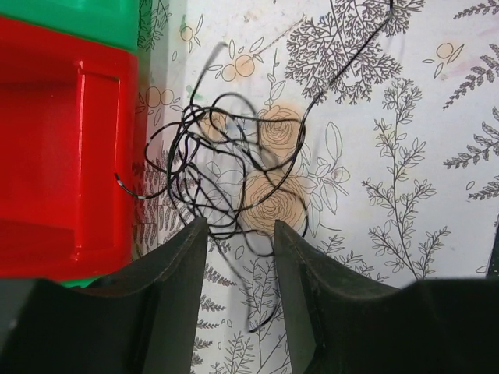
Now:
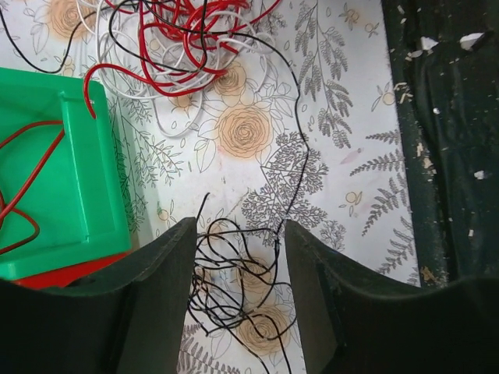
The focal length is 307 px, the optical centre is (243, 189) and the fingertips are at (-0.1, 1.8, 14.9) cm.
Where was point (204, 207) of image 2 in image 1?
[239, 31]
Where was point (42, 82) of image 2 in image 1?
out of view
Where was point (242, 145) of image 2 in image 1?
out of view
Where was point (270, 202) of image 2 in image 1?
[328, 38]
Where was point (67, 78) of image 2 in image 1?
out of view
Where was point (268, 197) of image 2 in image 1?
[327, 31]
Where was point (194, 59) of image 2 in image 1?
out of view
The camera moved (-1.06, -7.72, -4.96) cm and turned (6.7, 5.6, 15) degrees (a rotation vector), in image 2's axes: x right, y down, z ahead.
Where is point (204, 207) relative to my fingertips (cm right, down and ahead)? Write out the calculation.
Same point in image 1: (239, 31)
Lens distortion: small
Without the rotation = (239, 31) rotated by (-6.7, -5.6, -15) degrees = (175, 82)
Disparity in y = 82 - 207 = -125 px
Pixels from centre = 82 - 189 = -107 px
Depth = (focal length * move down - pixels from centre * move ahead) / disparity = (307 * (-7.72) - (-107) * (-4.96)) / (-125) = (-2370.04 - 530.72) / (-125) = -2900.76 / (-125) = 23.2 cm
Right of the camera = (x - centre x) * depth / focal length = (204 - 243) * 23.2 / 307 = -2.9 cm
Down from the camera = (y - centre y) * depth / focal length = (207 - 189) * 23.2 / 307 = 1.4 cm
Offset = (right, down, depth) - fingertips = (-2.9, 1.4, 23.2) - (-0.1, 1.8, 14.9) = (-2.8, -0.4, 8.3) cm
Would the fingertips close on that exact spot? no
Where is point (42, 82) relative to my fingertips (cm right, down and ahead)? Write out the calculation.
Same point in image 1: out of view, so can't triangulate
Estimated depth ≈ 18.7 cm
Right of the camera ≈ -12.4 cm
Down from the camera ≈ -6.6 cm
Offset = (right, down, depth) - fingertips = (-12.4, -6.6, 18.7) - (-0.1, 1.8, 14.9) = (-12.3, -8.4, 3.8) cm
Would the fingertips close on that exact spot? no
